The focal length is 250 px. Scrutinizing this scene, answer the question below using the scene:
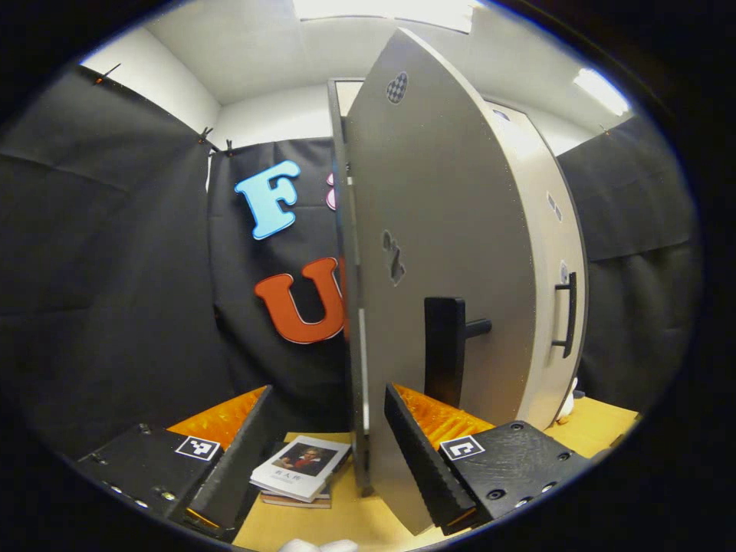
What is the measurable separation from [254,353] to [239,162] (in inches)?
34.17

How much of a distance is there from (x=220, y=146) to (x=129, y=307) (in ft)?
2.75

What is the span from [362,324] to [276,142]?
93.3cm

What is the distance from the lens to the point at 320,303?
34.45 inches

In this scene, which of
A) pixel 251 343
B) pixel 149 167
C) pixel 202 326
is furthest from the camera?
pixel 251 343

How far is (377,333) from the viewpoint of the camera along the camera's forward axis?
0.29 meters

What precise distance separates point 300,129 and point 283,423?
5.725ft

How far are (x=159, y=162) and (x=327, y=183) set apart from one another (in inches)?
24.27

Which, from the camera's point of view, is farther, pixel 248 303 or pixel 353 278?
pixel 248 303

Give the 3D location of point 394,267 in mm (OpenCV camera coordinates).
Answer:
(26, -9, 240)

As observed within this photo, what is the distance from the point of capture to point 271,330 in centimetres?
83.9

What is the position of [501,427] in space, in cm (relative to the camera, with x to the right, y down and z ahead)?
(5.6, 6.6, 6.8)

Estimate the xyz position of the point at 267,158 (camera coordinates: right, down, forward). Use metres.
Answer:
(-0.386, -0.541, 0.830)

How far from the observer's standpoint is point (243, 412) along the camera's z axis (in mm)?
93

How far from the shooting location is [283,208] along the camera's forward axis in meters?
0.84

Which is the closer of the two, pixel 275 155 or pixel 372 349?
pixel 372 349

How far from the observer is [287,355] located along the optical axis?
849mm

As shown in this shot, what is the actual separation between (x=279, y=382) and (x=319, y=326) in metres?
0.31

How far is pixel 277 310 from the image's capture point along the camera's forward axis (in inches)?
33.46

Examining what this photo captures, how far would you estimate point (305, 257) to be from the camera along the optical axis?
866 millimetres

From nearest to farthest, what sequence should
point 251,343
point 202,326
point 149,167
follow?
point 149,167, point 202,326, point 251,343

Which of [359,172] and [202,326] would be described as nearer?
[359,172]

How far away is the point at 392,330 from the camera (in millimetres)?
252
